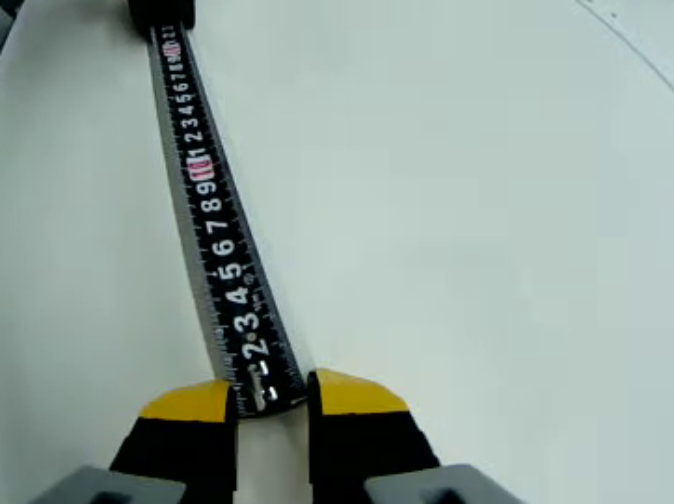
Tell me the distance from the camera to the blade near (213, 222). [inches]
5.8
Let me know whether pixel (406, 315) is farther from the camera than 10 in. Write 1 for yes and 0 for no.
0
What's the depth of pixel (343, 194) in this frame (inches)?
6.8
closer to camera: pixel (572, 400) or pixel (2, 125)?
pixel (572, 400)
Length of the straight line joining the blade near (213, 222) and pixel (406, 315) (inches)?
3.3
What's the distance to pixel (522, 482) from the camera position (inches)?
4.8
